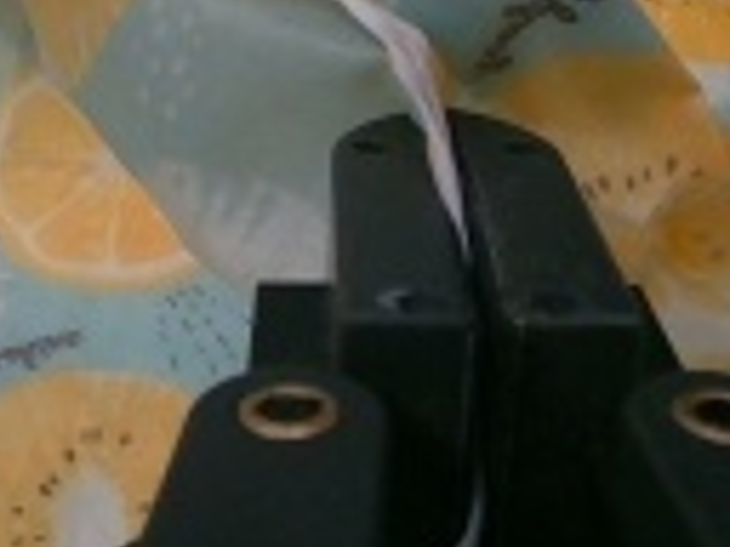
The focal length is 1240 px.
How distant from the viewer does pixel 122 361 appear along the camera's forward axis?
0.618 ft

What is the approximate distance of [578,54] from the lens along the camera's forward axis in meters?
0.143

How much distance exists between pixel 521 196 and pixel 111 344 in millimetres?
111

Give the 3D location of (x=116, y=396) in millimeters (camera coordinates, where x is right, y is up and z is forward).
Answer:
(-37, -18, 186)

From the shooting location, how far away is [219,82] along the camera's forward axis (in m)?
0.154

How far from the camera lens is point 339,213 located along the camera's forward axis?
9.2 cm

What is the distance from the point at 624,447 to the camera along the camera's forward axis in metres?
0.072

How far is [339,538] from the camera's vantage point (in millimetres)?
63

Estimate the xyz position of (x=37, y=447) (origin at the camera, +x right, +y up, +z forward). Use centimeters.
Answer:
(-4.8, -2.5, 18.3)

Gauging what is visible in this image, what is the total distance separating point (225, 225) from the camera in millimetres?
175

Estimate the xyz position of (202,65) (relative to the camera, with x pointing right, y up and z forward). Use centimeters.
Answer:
(-2.1, 2.6, 15.3)

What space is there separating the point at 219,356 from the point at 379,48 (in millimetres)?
73

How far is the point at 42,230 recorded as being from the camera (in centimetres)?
19.8

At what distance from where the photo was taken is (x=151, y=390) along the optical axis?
186mm
